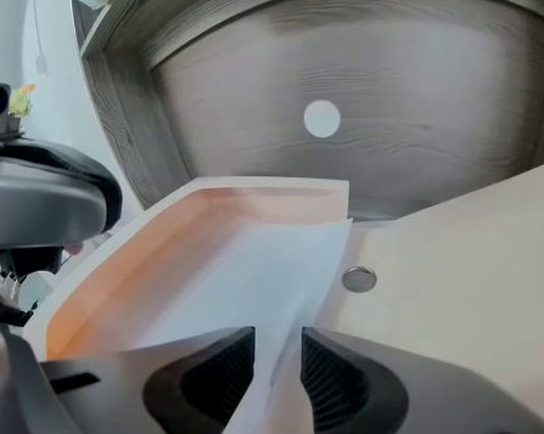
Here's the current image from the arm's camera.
Question: The open peach folder near column 138, row 253 is how far from the camera?
(a) 3 inches
(b) 2 inches
(c) 7 inches
Answer: c

Question: what depth is the spot at column 153, row 229 at
(a) 8 inches
(b) 5 inches
(c) 11 inches
(d) 3 inches
Answer: a

Question: Under 6 inches from the camera, the spot at column 276, row 108?
(a) No
(b) Yes
Answer: a

Question: Could you check which is nearer to the camera, the spot at column 217, row 209 or the spot at column 145, row 111?
(a) the spot at column 145, row 111
(b) the spot at column 217, row 209
Answer: b

Question: Tell me the distance from the viewpoint to the spot at column 314, row 221.
(a) 8 inches
(b) 5 inches
(c) 27 inches
(d) 15 inches
Answer: a

Question: what is distance of the spot at column 321, row 99 to the camera
(a) 16 inches
(b) 9 inches
Answer: b

Question: From this vantage point, how far off is the spot at column 163, row 161?
(a) 24 inches
(b) 68 inches
(c) 14 inches
(d) 40 inches
Answer: c

Question: Find the distance between the spot at column 217, row 209 and the open peach folder near column 138, row 253.
(a) 5 inches
(b) 3 inches
Answer: a

